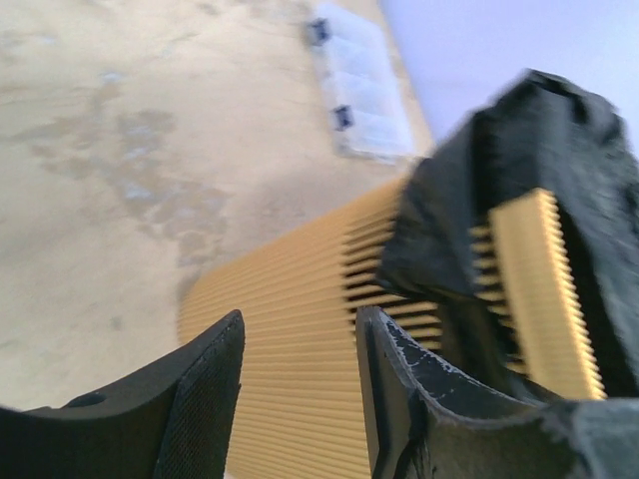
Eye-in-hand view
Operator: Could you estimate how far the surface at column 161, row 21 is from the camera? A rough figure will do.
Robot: The distance between the lens and the surface at column 161, row 21 is 0.42 m.
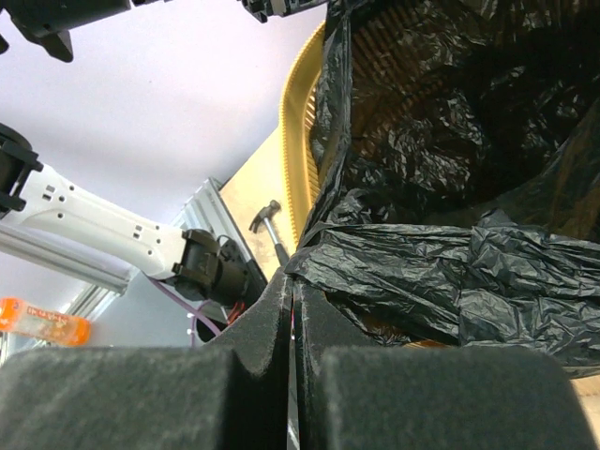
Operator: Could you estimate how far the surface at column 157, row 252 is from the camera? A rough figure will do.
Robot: The distance between the lens and the surface at column 157, row 252 is 0.51 m.
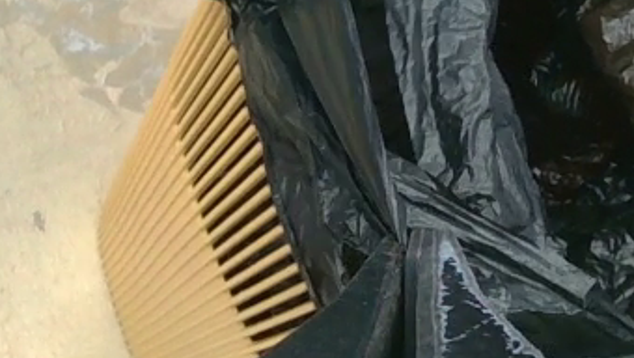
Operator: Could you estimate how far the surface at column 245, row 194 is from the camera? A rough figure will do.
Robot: The distance between the lens and the surface at column 245, row 194 is 0.25 m.
